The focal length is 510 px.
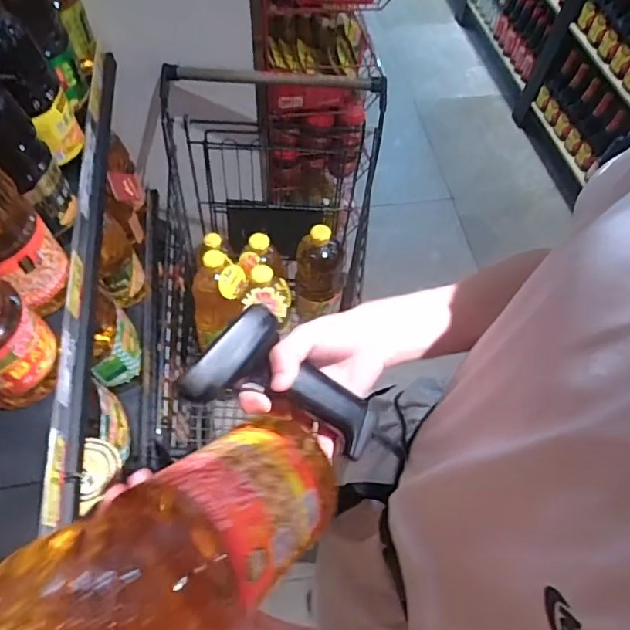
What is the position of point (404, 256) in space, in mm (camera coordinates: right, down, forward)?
(317, -210, 1785)

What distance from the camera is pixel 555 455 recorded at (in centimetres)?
26.5

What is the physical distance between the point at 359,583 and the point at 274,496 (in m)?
0.208

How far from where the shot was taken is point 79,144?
0.765 metres

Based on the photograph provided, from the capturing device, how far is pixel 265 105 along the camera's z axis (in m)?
1.134

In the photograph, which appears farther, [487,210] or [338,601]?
[487,210]

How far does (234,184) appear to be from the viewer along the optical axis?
1.066 m

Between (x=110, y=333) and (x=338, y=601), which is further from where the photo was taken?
(x=110, y=333)

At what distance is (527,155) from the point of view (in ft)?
6.209

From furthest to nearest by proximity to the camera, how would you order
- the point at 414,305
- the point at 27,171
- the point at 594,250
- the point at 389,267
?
the point at 389,267 > the point at 27,171 > the point at 414,305 > the point at 594,250

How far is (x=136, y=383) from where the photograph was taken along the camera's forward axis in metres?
1.028

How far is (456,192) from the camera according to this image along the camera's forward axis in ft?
6.110

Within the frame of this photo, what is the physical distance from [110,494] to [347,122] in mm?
1082

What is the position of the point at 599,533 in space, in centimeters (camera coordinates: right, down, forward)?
(12.6, 9.6, 23.3)

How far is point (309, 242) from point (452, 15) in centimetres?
181.7

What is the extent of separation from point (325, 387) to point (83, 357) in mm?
394

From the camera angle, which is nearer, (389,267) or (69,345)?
(69,345)

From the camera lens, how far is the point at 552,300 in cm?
31.3

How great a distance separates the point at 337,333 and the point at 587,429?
217 millimetres

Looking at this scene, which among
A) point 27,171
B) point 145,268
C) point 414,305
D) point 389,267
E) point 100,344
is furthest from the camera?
point 389,267

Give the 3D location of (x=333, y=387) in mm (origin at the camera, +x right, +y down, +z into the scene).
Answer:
(15, 60, 430)

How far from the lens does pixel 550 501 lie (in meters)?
0.262

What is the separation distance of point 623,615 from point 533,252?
0.320m
